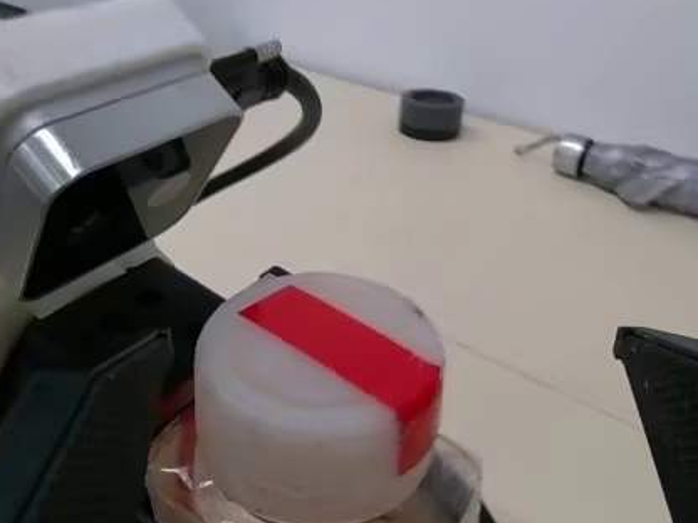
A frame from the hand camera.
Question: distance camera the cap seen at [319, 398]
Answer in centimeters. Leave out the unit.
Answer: 10.1

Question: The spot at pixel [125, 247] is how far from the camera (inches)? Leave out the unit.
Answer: 5.9

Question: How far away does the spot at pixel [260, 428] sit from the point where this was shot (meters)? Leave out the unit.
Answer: 0.099

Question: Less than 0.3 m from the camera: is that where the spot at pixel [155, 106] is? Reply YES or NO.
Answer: YES.

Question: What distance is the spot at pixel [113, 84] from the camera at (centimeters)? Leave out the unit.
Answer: 11.4

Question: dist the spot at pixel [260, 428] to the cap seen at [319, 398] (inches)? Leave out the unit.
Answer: 0.4

